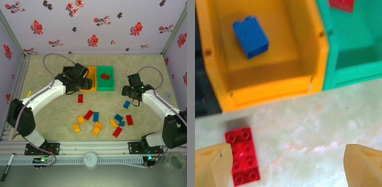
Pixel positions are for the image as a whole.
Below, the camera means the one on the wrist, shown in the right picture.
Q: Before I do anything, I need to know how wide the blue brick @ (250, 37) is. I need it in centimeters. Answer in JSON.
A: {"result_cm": 3.3}
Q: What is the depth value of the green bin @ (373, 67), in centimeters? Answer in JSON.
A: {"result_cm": 24.0}
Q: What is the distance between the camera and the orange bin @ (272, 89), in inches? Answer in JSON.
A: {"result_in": 8.5}
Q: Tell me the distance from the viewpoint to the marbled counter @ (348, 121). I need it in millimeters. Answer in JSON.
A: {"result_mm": 269}
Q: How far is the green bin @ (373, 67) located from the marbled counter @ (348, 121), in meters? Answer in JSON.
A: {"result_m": 0.082}
